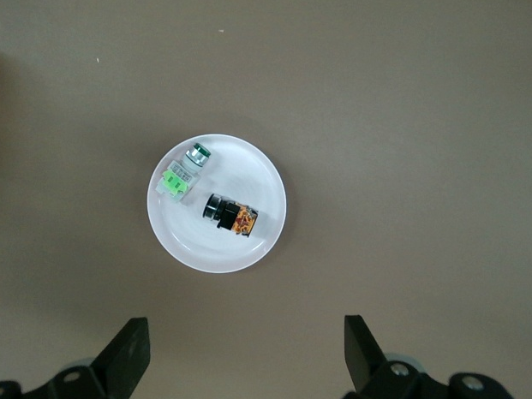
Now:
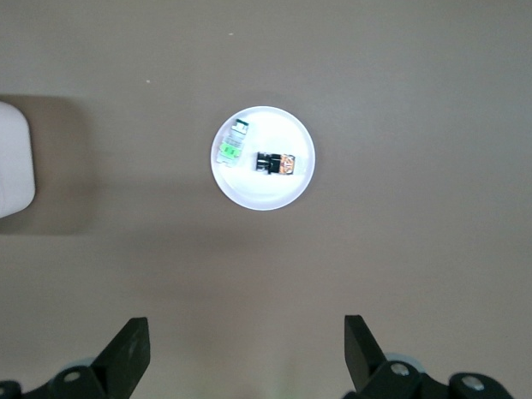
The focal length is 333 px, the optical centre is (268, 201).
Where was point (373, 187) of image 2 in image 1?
[350, 278]
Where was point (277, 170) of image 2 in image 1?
[230, 227]
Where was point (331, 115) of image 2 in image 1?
[321, 171]
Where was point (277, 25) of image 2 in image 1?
[281, 35]
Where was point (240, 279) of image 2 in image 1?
hidden
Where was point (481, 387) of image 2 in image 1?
on the gripper
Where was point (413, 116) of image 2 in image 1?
[427, 202]
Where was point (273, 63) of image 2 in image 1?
[263, 84]
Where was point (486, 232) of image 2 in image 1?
hidden
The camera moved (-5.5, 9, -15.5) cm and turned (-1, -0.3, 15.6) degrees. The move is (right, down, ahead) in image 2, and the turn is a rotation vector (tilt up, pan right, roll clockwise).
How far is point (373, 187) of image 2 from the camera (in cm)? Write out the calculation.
In image 1: (350, 278)
Lens distortion: small
With the camera's turn undone = (350, 278) rotated by (1, 0.3, -15.6) degrees = (368, 247)
Parallax in y = 247 - 187 = 60 px
Pixels from centre = 247 - 201 = 46 px
Depth = (focal length * move down - pixels from centre * move ahead) / parallax = (333 * 9 - 46 * (-15.5)) / 60 = (2997 - (-713)) / 60 = 3710 / 60 = 61.8 cm
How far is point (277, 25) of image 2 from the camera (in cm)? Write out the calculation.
In image 1: (281, 35)
Lens distortion: small
With the camera's turn undone = (281, 35) rotated by (1, 0.3, -15.6) degrees = (237, 30)
Parallax in x = 237 - 277 = -40 px
Pixels from centre = 237 - 268 = -31 px
Depth = (focal length * move right - pixels from centre * move ahead) / parallax = (333 * (-5.5) - (-31) * (-15.5)) / (-40) = (-1831.5 - 480.5) / (-40) = -2312 / (-40) = 57.8 cm
